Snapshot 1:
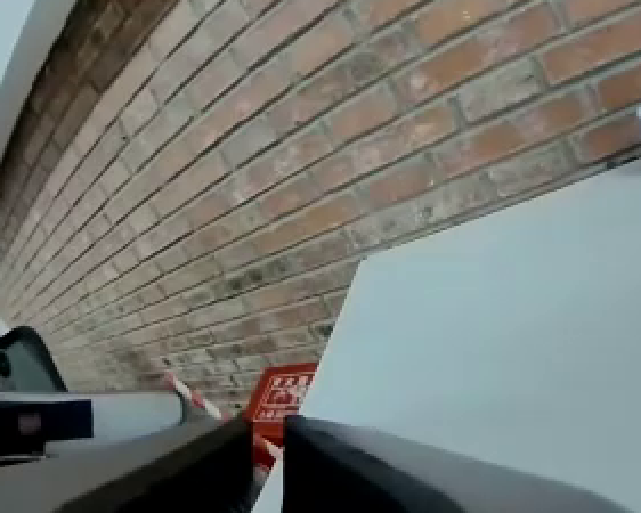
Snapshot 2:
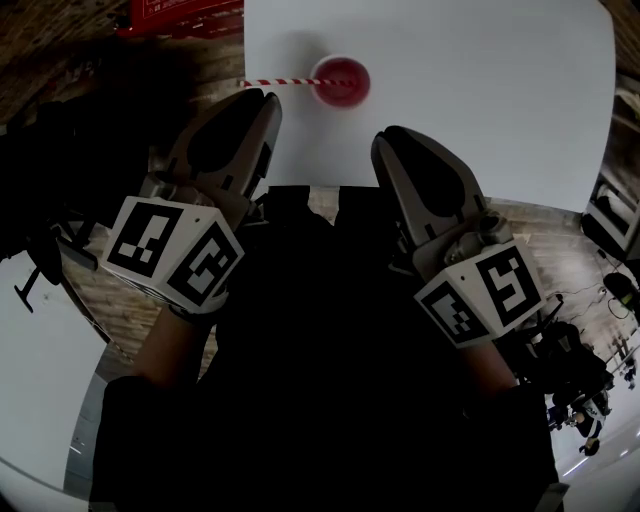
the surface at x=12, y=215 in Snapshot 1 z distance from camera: 96.7 cm.
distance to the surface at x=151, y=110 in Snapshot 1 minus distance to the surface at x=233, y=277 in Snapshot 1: -17.7 cm.
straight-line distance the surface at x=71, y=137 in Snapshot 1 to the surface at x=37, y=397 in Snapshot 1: 82.9 cm.
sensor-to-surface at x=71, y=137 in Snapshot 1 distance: 69.6 cm.
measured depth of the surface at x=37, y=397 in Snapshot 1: 13.2 cm.
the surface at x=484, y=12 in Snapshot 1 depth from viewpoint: 38.9 cm.
